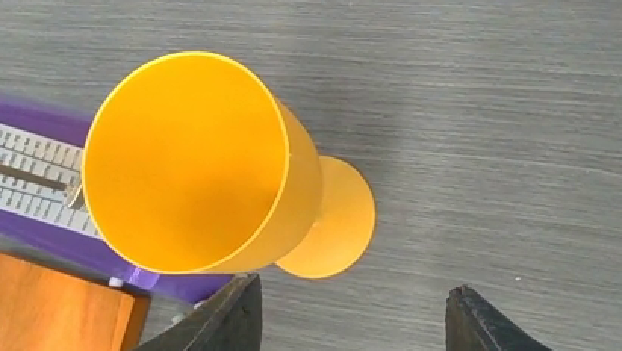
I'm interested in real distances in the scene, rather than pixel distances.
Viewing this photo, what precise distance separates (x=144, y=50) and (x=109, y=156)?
21.3cm

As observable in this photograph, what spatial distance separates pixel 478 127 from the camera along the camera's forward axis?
0.38 m

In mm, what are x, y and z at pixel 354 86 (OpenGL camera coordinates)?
(28, 54, -411)

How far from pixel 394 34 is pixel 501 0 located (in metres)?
0.07

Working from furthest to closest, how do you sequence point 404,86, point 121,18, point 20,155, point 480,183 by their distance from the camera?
point 121,18
point 404,86
point 480,183
point 20,155

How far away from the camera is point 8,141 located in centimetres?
27.0

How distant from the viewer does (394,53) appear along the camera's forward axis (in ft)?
1.34

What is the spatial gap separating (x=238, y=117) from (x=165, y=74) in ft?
0.14

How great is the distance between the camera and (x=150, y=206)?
0.29m

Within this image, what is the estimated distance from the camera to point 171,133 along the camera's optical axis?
292 millimetres

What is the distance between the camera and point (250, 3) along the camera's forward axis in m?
0.45

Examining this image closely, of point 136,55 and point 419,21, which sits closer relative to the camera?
point 419,21

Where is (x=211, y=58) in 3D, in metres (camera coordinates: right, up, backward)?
(-0.036, 0.043, -0.251)

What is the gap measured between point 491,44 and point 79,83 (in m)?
0.28

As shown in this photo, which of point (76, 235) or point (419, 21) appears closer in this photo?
point (76, 235)

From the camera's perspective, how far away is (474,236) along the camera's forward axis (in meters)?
0.37

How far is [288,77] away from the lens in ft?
1.40

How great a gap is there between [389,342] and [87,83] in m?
0.28

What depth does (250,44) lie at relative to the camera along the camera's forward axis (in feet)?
1.44

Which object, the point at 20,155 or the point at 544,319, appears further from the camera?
the point at 544,319

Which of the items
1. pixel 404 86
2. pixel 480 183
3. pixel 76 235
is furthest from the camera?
pixel 404 86

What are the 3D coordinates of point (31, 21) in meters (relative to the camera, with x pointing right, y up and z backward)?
(-0.202, 0.110, -0.499)

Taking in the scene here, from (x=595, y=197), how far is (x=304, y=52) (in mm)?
199
